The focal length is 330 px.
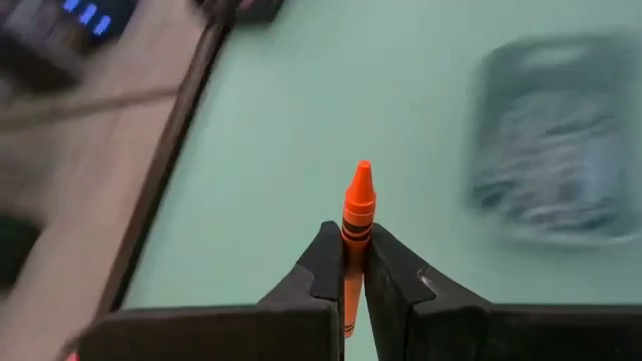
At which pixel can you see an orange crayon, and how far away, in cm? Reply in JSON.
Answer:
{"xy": [357, 217], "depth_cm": 8.5}

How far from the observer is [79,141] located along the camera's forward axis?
237.1 cm

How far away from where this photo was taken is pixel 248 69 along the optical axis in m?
0.510

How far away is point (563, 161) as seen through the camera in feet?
0.818

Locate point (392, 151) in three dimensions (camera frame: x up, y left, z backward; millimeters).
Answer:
(32, -70, -333)

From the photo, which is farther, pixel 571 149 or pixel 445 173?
pixel 445 173

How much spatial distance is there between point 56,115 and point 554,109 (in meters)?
3.466

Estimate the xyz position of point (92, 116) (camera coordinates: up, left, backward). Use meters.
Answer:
(0.512, 1.781, -2.478)

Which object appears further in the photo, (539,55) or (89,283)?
(89,283)

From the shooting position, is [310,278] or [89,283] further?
[89,283]

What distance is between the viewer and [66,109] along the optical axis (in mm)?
2659

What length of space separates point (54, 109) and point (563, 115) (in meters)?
3.528

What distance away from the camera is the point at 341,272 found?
0.233 ft

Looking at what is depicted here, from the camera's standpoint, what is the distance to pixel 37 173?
2401 mm

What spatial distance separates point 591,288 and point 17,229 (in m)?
2.761

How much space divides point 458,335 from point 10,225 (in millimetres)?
2769

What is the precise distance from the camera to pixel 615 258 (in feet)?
0.719

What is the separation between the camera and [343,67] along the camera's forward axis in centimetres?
41.9
